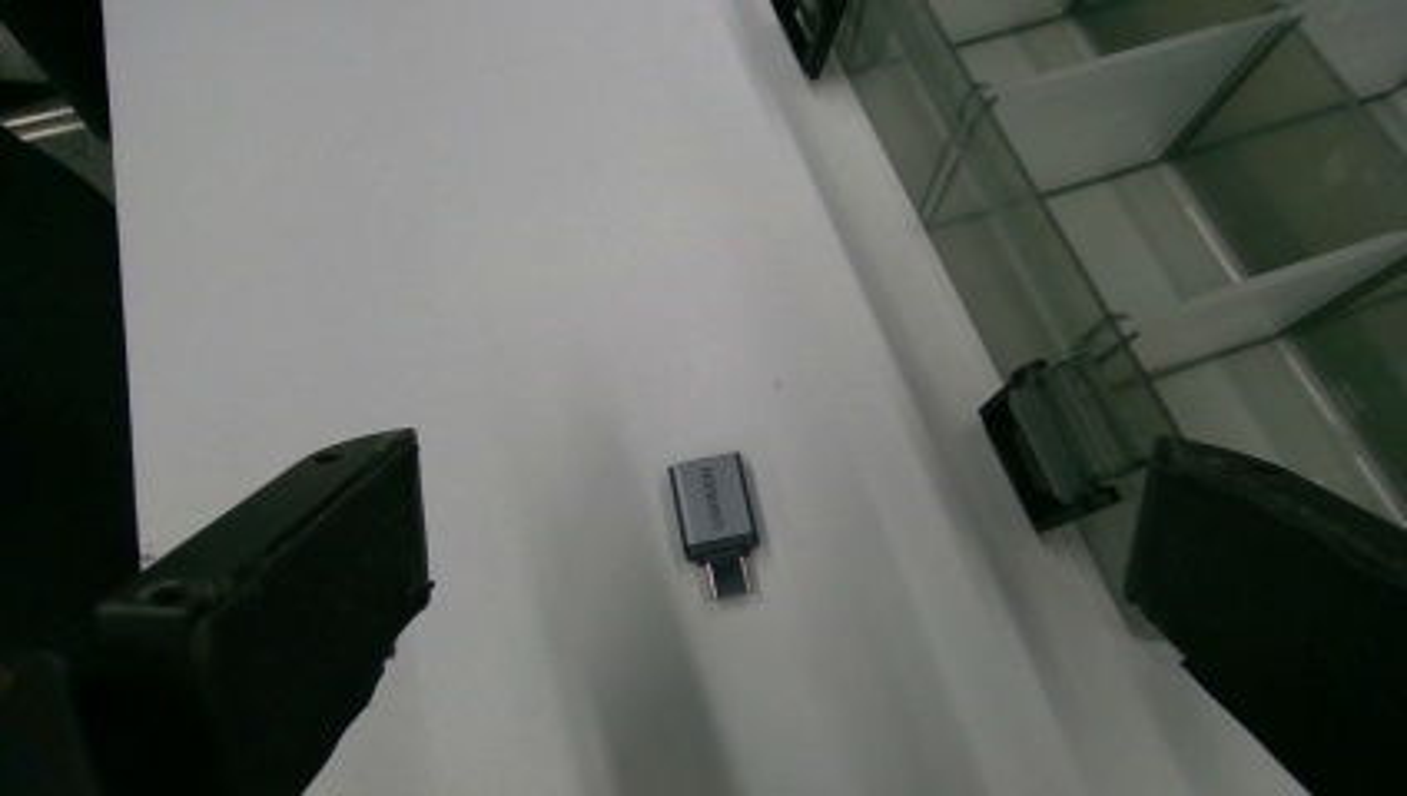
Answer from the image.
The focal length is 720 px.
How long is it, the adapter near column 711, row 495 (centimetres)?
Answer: 2.6 centimetres
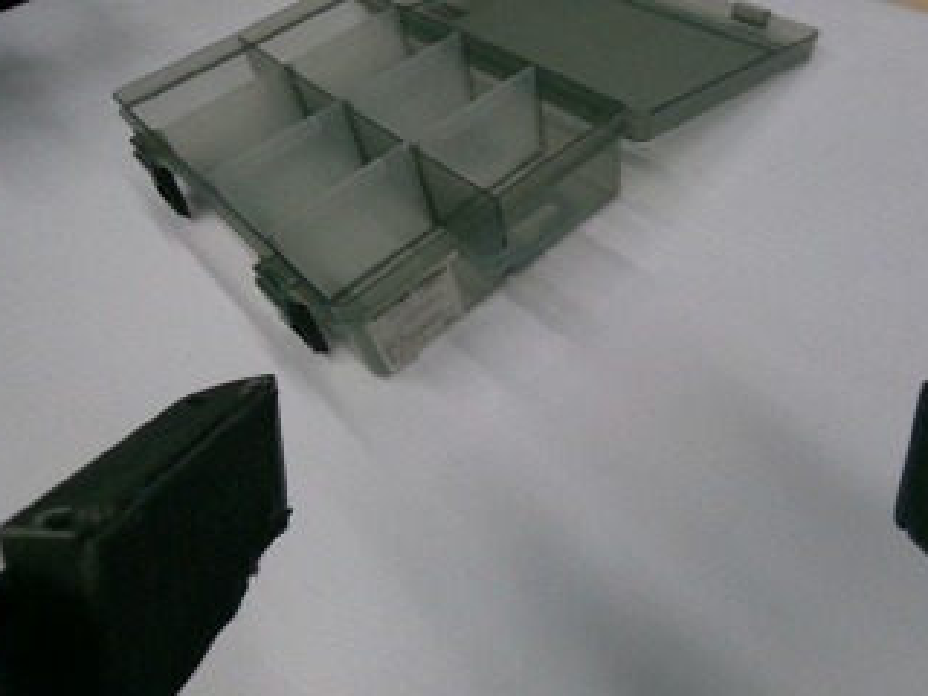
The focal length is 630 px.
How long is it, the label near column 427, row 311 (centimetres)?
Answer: 3.4 centimetres
